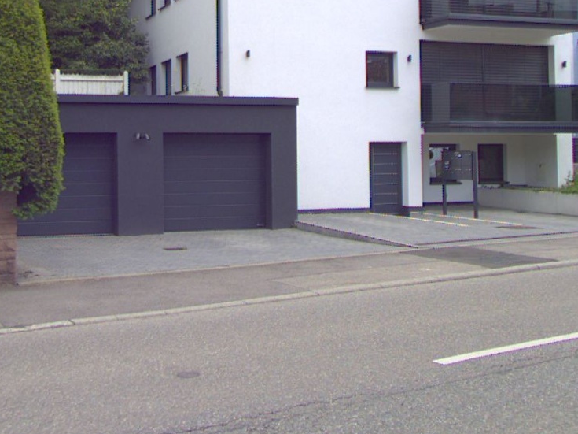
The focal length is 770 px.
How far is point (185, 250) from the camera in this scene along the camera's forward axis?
1204 cm

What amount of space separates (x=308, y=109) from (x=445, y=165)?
140 inches

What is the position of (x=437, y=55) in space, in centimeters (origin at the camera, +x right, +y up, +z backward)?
(398, 425, -2186)

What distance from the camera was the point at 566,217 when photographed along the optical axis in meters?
17.7

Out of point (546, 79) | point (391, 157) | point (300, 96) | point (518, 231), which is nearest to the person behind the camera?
point (518, 231)

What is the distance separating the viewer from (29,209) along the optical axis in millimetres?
8697

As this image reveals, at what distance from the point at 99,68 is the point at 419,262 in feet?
42.7

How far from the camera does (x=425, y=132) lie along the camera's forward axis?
23.0 metres

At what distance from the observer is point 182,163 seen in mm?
16248

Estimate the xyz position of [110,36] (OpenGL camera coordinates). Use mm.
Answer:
(-5137, 4967, -21584)

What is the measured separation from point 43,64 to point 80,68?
12596mm

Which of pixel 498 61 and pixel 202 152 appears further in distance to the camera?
pixel 498 61

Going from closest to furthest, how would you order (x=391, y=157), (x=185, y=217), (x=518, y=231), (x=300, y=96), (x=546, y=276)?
(x=546, y=276)
(x=518, y=231)
(x=185, y=217)
(x=300, y=96)
(x=391, y=157)

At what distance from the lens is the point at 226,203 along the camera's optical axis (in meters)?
16.7

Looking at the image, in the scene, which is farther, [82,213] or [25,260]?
[82,213]

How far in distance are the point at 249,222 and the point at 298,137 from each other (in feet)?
12.3

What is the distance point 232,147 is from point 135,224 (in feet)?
8.81

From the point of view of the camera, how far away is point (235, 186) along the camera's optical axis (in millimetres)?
16826

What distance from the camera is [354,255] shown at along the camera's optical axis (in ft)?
37.3

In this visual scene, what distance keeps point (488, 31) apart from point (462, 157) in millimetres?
4672

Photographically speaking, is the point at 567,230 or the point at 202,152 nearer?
the point at 567,230

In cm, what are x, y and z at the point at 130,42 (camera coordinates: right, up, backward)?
(-461, 486, -2193)

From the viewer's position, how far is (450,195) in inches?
924
